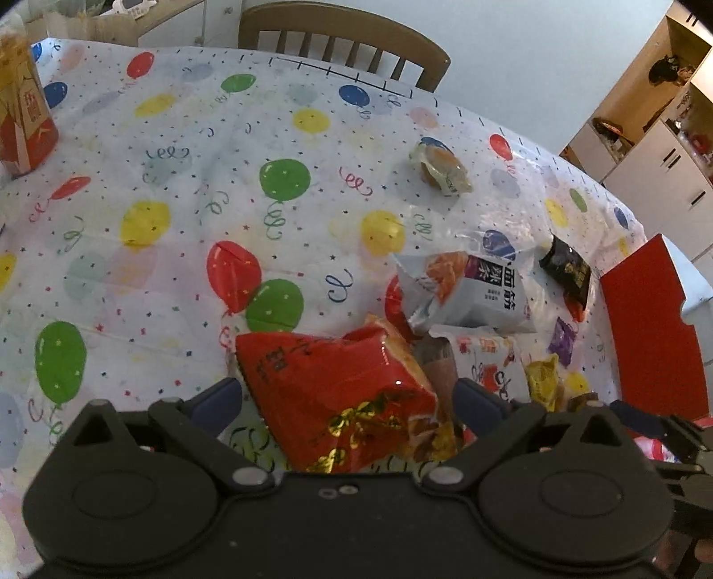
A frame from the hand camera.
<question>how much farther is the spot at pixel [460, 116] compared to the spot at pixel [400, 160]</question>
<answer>0.088 m</answer>
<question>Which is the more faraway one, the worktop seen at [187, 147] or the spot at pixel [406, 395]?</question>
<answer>The worktop seen at [187, 147]</answer>
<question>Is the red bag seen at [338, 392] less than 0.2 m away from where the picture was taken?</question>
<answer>Yes</answer>
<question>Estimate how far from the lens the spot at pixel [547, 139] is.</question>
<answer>1.032 m</answer>
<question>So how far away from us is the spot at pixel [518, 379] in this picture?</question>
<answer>0.196 m</answer>
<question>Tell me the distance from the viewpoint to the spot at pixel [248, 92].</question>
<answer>0.303 m</answer>
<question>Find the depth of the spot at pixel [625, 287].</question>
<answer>0.287 m</answer>
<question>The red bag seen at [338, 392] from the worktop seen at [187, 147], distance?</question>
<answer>0.252 m</answer>
